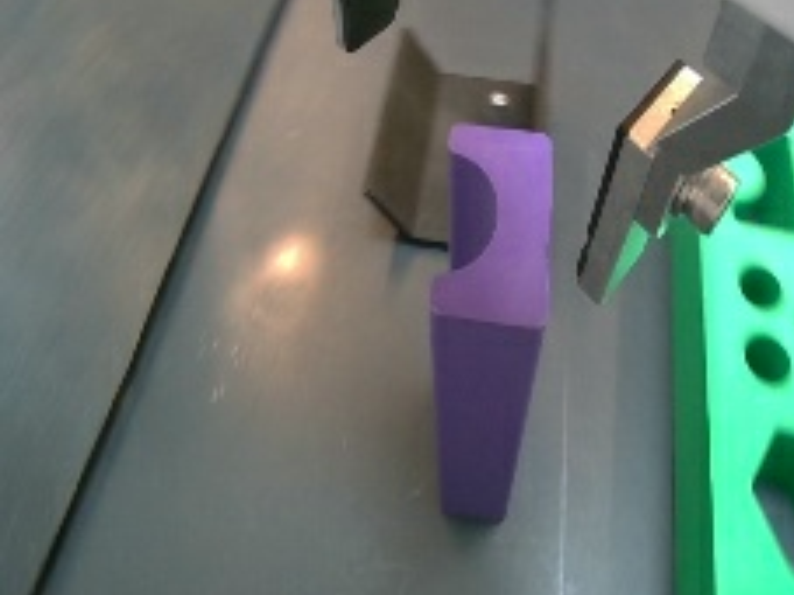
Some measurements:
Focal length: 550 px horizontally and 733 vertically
Operator: Give me a length estimate for the block at pixel 491,306. No need to be exact. Spell it out.
Robot: Six inches
Operator: please estimate depth for the block at pixel 491,306
No need to be exact. Spell it out.
Robot: Six inches
